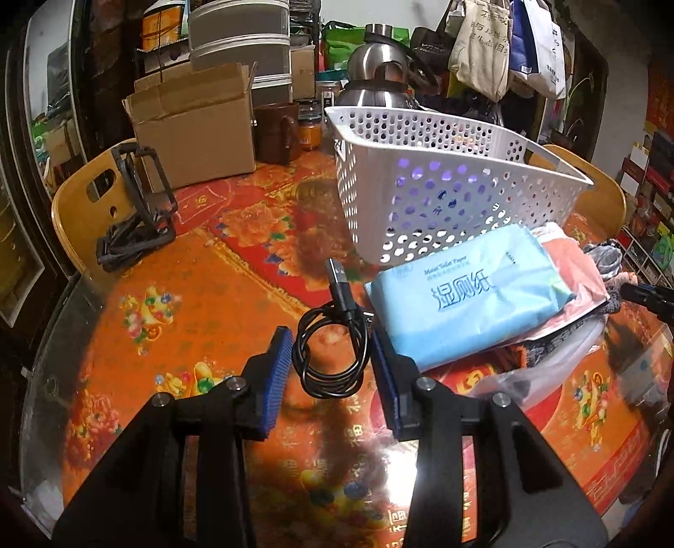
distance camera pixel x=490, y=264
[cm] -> 15.8 cm
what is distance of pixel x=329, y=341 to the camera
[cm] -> 19.1 cm
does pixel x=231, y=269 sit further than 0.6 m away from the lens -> No
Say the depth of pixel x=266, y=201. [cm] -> 34.6 cm
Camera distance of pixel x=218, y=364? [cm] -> 17.2 cm
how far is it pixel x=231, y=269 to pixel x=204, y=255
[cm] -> 4.7 cm
